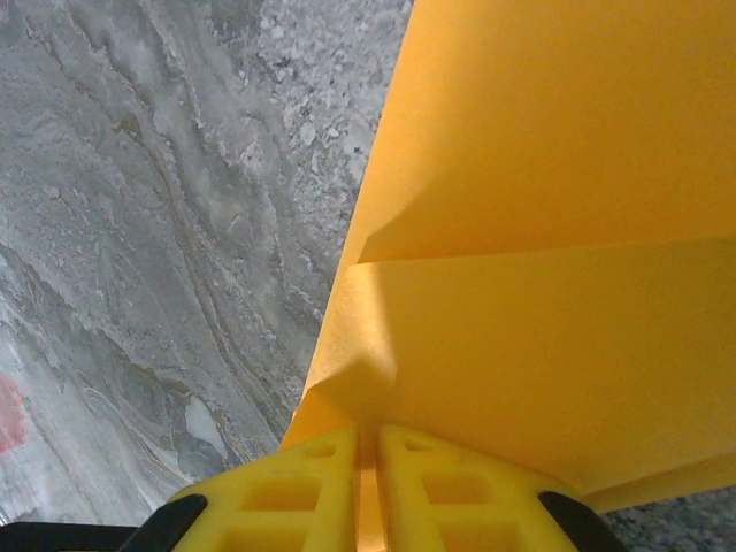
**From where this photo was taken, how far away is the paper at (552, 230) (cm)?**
6.0

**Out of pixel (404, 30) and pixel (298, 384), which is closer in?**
pixel (404, 30)

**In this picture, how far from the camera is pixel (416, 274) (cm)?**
7.3

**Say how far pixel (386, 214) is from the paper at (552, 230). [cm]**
2.7

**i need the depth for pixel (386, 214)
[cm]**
7.6

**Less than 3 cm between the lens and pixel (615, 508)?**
no

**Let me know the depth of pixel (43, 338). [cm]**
22.3

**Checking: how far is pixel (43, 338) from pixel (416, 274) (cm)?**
22.9

